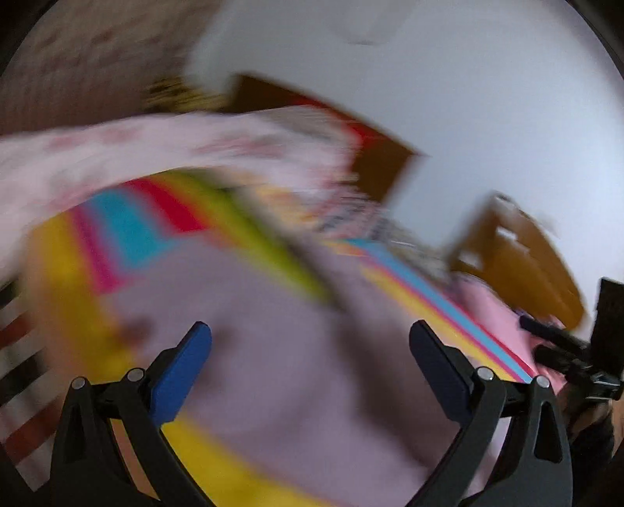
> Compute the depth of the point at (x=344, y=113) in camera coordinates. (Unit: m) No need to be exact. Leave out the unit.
1.37
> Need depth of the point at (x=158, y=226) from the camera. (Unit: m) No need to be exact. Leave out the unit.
0.23
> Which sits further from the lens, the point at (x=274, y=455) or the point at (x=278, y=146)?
point at (x=278, y=146)
